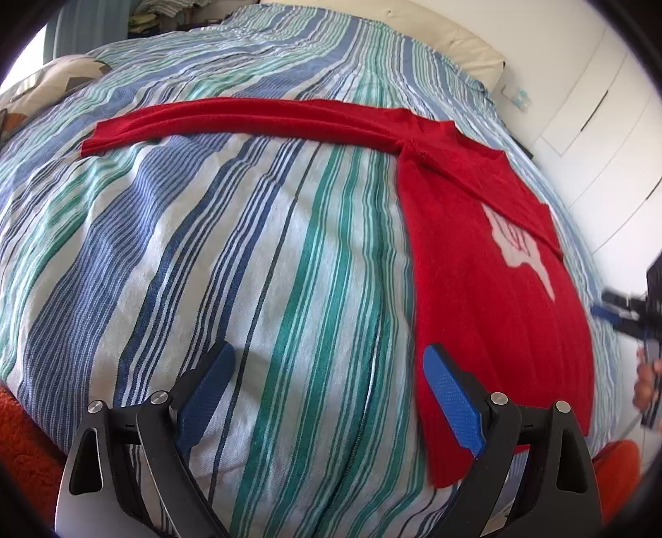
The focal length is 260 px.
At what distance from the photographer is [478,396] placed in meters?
0.070

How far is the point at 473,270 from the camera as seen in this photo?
0.181 metres

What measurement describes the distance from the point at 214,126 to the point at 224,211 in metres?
0.107

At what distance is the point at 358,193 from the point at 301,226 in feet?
0.220

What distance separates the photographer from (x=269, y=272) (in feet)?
0.450

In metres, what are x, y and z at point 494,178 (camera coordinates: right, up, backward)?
(0.276, 0.157, -0.331)

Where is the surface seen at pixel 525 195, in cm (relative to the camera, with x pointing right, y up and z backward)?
(37.2, 14.7, -35.1)

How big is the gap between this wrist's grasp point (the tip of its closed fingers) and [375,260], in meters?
0.065

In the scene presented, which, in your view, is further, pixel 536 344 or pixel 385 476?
pixel 536 344

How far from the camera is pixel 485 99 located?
1.073 meters

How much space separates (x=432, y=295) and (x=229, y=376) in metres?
0.128

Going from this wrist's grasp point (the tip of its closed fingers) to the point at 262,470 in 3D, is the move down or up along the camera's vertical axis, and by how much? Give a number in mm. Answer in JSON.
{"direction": "down", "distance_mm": 55}

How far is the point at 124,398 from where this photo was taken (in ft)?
0.270

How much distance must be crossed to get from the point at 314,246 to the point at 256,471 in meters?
0.130

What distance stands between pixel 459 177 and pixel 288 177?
21.5cm

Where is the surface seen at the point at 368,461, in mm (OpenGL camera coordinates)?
(21, -92, -100)

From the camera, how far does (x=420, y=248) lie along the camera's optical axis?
0.581ft

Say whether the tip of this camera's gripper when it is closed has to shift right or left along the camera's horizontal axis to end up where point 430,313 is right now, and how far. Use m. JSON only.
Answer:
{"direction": "right", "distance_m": 0.065}

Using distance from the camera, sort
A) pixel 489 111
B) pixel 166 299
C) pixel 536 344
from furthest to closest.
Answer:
pixel 489 111 → pixel 536 344 → pixel 166 299

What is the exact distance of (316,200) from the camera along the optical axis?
7.05 inches

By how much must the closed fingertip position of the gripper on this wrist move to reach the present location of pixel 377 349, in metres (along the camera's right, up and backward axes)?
(0.028, -0.006, -0.002)

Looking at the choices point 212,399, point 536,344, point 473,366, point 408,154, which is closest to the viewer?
point 212,399

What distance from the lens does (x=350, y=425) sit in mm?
108

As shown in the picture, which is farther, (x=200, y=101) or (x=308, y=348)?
(x=200, y=101)

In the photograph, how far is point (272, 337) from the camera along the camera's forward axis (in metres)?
0.120

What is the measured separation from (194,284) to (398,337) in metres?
0.117

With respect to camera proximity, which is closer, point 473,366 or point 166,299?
point 166,299
